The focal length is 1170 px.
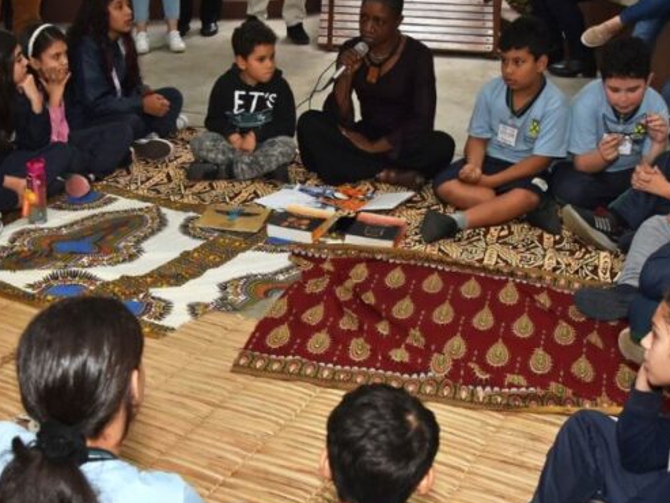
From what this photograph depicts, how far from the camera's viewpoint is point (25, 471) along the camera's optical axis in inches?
68.6

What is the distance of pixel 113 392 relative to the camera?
6.19 ft

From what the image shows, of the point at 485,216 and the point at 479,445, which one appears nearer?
the point at 479,445

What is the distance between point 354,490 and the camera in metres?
1.89

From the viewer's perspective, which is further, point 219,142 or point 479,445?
point 219,142

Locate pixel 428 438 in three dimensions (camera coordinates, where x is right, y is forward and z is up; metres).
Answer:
(0.15, 1.94, -0.31)

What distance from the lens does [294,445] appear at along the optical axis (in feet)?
10.6

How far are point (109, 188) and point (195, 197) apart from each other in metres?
0.38

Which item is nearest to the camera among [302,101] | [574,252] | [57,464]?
[57,464]

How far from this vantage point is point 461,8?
7782 millimetres

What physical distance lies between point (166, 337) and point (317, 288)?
0.60 m

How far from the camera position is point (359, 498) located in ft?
6.24

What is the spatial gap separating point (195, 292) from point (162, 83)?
2.76 m

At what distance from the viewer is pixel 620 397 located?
3586 mm

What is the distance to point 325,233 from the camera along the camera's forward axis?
453 centimetres

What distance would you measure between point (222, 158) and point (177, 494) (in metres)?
3.22

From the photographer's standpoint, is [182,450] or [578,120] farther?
[578,120]

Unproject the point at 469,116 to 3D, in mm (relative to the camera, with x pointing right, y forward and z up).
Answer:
(689, 6219, 699)

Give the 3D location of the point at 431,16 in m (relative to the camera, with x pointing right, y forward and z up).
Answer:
(0.61, 7.69, 1.50)

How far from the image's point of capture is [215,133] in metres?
5.07

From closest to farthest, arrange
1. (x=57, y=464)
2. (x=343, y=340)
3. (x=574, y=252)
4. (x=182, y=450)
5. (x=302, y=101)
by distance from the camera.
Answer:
1. (x=57, y=464)
2. (x=182, y=450)
3. (x=343, y=340)
4. (x=574, y=252)
5. (x=302, y=101)

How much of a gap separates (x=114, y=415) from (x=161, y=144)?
11.5 ft

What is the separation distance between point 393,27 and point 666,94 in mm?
1669
